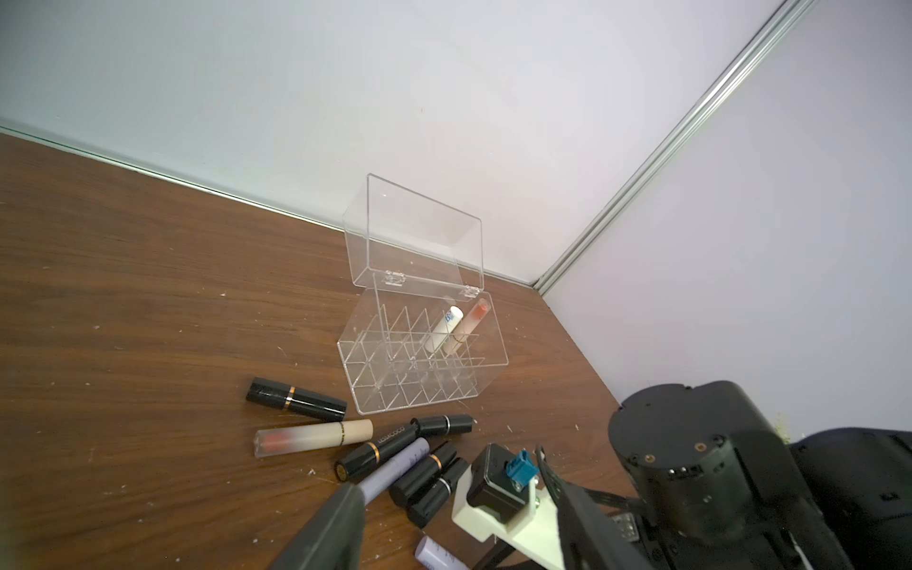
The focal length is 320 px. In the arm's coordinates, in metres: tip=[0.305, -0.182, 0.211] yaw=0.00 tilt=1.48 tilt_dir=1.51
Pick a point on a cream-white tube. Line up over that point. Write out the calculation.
Cream-white tube: pixel (445, 331)
Spot straight below the gripper: below the image
Gap right in the image ≈ 0.076 m
Gap up in the image ≈ 0.290 m
Image right, in the arm's axes = (cos(yaw), sin(yaw)) = (cos(0.00), sin(0.00)) = (1.000, 0.000)
Image up, in the arm's axes = (-sin(yaw), cos(yaw)) = (0.000, 1.000)
Move = gap right × image right + gap up × image up = 0.076 × (1.000, 0.000) + 0.290 × (0.000, 1.000) = (0.076, 0.290) m
New position = tip + move = (0.305, -0.182) + (0.076, 0.290) = (0.381, 0.108) m
Length of the move = √(0.076² + 0.290²) = 0.300 m
Lined up to begin with (within 0.02 m)? 0.300 ≥ 0.02, so no
